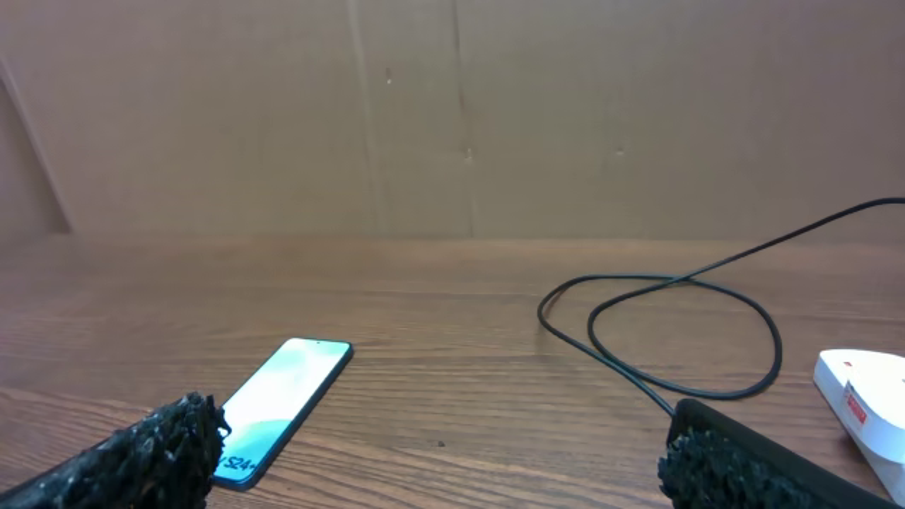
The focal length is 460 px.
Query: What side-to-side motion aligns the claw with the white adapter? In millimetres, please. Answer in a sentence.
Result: Laterally, the white adapter lies away from the gripper tips by 252 mm right.
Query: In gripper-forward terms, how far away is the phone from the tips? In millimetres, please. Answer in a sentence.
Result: Counting only the direction the gripper points, the phone is ahead of the jaw tips by 215 mm.
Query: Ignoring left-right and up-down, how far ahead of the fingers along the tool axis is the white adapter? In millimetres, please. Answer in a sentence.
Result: Along the gripper's pointing direction, the white adapter lies ahead of the fingertips by 154 mm.
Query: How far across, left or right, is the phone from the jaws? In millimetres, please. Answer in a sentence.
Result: In the left-right direction, the phone is displaced from the claw by 145 mm left.
